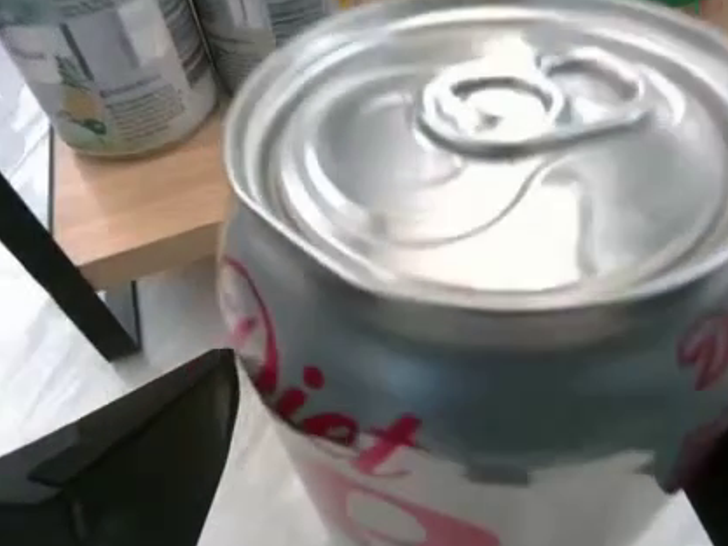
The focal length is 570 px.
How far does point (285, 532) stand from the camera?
15.4 cm

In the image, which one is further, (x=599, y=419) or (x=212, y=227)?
(x=212, y=227)

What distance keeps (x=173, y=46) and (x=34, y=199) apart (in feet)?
0.447

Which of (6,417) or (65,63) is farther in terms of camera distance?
(6,417)

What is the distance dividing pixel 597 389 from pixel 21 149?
0.316m

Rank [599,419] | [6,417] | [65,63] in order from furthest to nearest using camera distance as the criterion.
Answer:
[6,417]
[65,63]
[599,419]

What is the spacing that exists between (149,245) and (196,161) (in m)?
0.037

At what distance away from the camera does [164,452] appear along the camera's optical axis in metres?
0.077

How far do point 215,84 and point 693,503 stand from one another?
7.36 inches

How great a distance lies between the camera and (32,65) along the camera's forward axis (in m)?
0.169

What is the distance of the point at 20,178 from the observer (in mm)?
281

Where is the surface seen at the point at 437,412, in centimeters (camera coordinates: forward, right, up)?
(7.1, 0.9, -1.8)

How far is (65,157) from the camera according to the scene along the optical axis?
198mm

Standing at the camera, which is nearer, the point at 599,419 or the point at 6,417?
the point at 599,419

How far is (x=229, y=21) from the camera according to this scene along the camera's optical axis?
0.181 m

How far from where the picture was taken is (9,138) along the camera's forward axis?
1.004 ft

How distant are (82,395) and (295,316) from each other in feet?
0.481

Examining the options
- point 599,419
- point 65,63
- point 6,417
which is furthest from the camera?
point 6,417

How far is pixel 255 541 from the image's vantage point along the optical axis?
0.503 feet

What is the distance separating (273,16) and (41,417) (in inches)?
5.87

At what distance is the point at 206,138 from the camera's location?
197mm

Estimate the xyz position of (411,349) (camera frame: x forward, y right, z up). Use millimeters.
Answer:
(72, 6, -10)

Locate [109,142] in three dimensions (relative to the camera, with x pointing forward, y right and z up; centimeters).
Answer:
(18.5, -8.2, 4.2)
